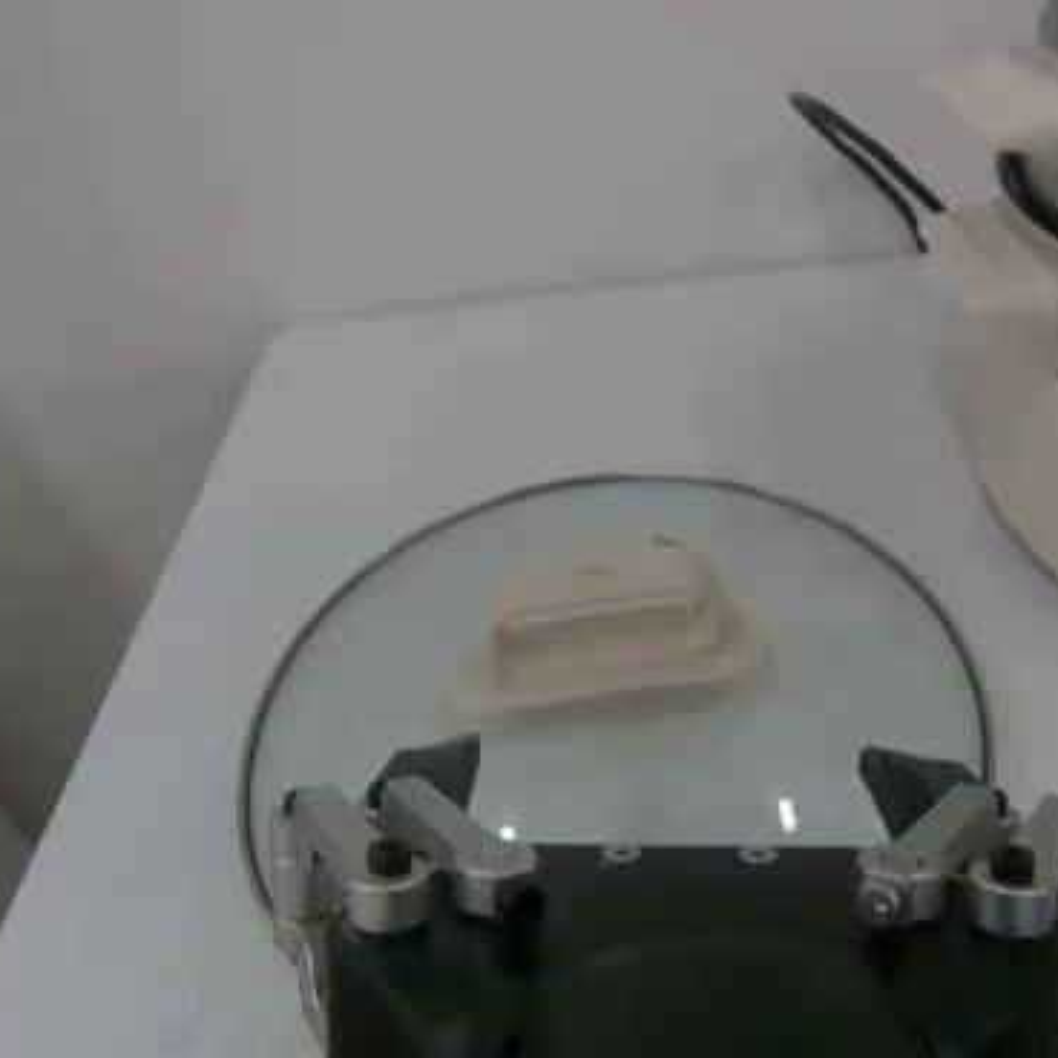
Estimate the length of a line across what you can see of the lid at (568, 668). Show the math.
True size ~ 27.5 cm
Edge pixels: (270, 684), (962, 649)
Size in the image = sqrt((962 - 270)**2 + (684 - 649)**2) = 693 px
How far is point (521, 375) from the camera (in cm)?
56.1
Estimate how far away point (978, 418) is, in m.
0.43
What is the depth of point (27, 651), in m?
0.78
